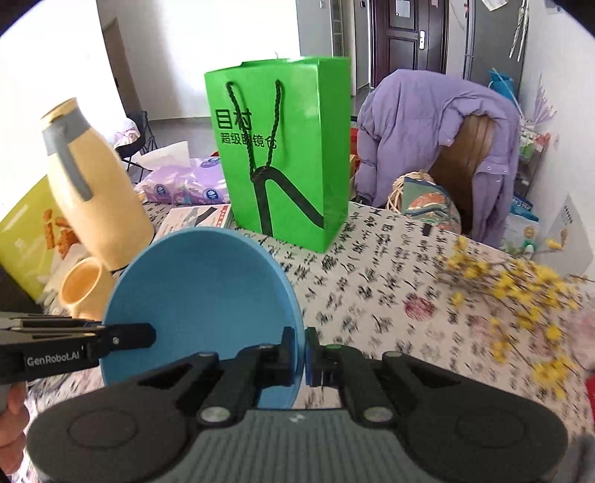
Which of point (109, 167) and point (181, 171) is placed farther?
point (181, 171)

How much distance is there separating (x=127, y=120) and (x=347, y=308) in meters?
2.569

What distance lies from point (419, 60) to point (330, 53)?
1.768 metres

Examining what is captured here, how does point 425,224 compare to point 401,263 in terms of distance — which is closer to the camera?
point 401,263

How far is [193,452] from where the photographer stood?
1.67 inches

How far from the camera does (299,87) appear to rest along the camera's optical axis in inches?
9.90

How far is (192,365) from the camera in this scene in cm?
8.0

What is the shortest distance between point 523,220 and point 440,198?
0.880 metres

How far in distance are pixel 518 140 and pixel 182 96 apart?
3642 mm

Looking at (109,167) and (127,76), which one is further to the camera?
(127,76)

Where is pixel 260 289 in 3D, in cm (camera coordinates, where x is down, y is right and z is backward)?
(1.4, -2.4, -17.6)

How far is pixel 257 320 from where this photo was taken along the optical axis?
18.3 centimetres

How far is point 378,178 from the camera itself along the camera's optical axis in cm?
93.5

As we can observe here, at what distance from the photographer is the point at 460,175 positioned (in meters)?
0.770

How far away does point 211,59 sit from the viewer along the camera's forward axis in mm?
2281

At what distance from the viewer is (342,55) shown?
279.3cm

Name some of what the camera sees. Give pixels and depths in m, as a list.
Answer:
- green paper bag (283, 160): 0.336 m

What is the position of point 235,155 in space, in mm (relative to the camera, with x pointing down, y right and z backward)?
(-163, -91, -369)
